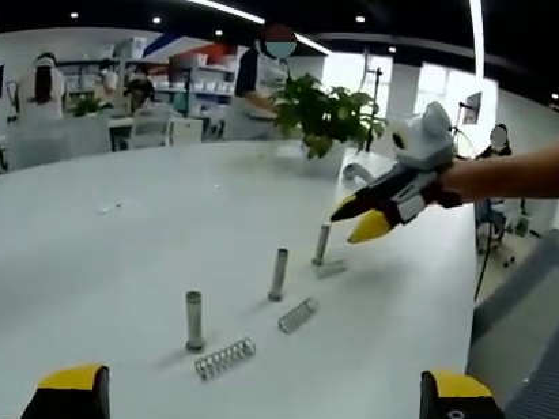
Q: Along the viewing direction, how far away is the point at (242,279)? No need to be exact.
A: 33 cm
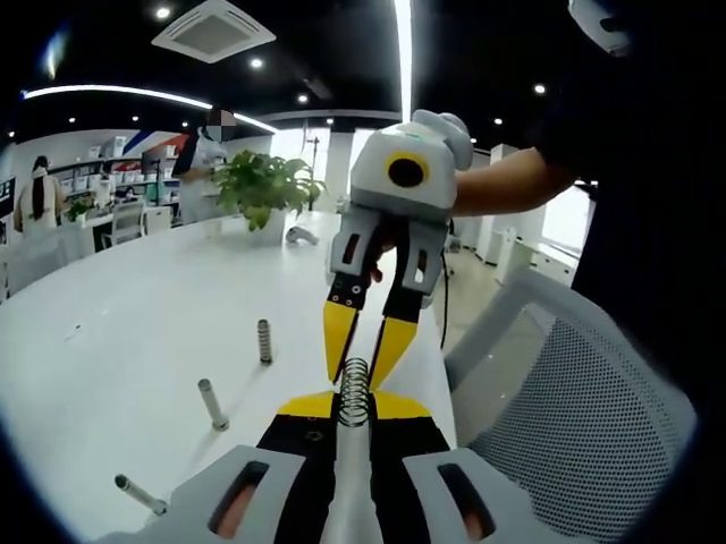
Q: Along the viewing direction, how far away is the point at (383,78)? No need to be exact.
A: 288 cm
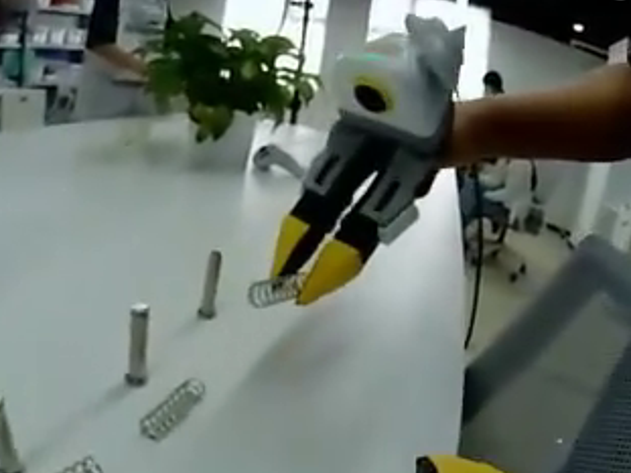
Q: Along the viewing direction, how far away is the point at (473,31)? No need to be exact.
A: 462 cm
